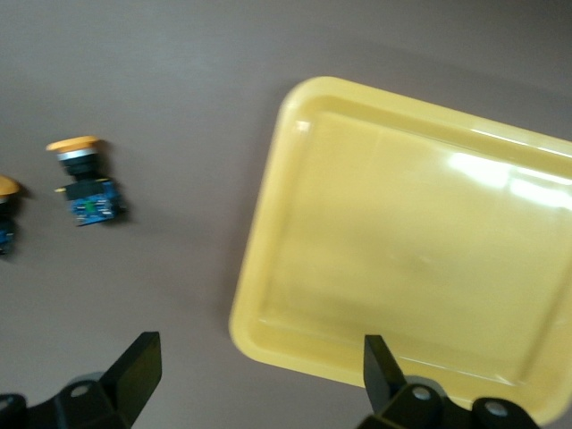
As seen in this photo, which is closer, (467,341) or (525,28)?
(525,28)

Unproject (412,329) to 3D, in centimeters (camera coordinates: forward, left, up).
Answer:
(34.8, -12.6, -11.5)

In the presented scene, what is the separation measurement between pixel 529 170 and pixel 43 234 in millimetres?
469

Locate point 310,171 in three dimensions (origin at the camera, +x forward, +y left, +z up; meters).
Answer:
(0.320, -0.021, 0.041)

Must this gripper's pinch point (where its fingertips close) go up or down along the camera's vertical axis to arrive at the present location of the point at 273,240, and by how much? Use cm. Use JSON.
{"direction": "up", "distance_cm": 3.7}

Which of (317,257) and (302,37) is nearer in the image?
(302,37)

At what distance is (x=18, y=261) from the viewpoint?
34.6 centimetres

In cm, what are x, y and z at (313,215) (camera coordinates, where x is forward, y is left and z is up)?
(32.8, -2.4, 0.0)

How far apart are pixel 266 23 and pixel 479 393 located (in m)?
0.411

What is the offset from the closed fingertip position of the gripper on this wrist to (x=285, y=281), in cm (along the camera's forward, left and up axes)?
(17.7, -0.8, -0.4)

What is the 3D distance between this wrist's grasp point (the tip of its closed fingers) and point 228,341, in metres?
0.211

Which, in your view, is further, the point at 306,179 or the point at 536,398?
the point at 536,398

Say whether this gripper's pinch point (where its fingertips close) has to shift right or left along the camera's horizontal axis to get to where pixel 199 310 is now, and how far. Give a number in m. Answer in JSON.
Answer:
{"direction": "left", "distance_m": 0.079}

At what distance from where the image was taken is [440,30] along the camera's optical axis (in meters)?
0.295

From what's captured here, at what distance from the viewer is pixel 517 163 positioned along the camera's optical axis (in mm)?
313

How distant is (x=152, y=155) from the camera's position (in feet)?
1.059

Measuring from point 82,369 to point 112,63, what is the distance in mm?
313

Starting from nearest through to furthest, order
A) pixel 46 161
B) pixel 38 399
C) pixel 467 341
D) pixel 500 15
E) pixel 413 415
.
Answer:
pixel 413 415 < pixel 500 15 < pixel 46 161 < pixel 467 341 < pixel 38 399

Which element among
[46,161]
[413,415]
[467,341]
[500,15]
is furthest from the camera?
[467,341]

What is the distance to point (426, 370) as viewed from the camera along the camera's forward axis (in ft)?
1.161

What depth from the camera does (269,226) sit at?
30.6cm

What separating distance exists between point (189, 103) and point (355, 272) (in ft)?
0.728

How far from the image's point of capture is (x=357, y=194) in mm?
323

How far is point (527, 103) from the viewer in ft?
0.996

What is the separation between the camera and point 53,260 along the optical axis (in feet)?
1.132

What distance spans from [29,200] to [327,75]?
0.308 metres

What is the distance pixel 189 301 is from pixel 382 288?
19.3cm
